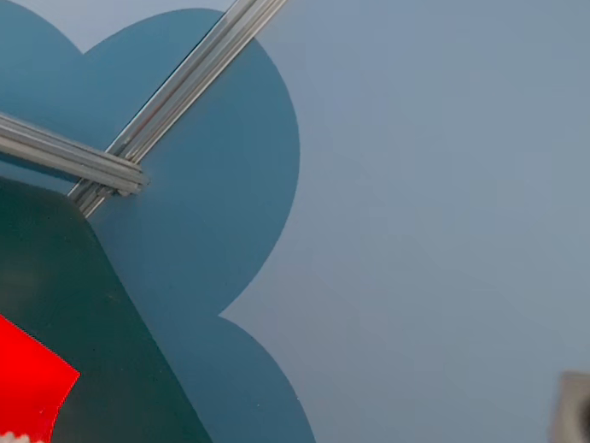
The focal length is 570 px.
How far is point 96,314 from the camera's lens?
2.015 ft

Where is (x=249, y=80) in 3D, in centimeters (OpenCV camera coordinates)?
(-5.8, -15.7, 73.1)

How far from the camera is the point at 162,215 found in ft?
2.455

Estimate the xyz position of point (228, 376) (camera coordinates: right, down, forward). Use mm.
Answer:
(-80, 176, 704)

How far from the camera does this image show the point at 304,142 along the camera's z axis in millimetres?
706

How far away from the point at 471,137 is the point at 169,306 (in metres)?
0.367

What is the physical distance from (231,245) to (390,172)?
186 mm

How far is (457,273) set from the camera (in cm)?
65.2

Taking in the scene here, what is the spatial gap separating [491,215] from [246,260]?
24.2 cm

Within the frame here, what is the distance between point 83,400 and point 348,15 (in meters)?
0.481

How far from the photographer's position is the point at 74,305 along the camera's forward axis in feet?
1.936

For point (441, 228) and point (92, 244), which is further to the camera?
point (92, 244)

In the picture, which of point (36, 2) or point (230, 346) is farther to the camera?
point (230, 346)

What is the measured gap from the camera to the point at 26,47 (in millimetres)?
545

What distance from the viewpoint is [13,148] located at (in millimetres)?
559

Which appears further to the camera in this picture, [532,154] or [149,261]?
[149,261]

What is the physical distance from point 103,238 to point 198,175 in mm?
161

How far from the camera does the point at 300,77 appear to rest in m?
0.712

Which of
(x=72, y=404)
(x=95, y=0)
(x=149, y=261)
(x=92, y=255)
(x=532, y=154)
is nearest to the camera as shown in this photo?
(x=72, y=404)

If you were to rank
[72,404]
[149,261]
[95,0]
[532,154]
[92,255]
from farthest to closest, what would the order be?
[149,261] > [92,255] > [532,154] > [95,0] > [72,404]

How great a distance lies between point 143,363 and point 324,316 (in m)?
0.205

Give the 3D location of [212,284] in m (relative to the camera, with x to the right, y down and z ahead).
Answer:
(-0.102, 0.075, 0.721)

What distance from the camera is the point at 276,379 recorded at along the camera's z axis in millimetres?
688
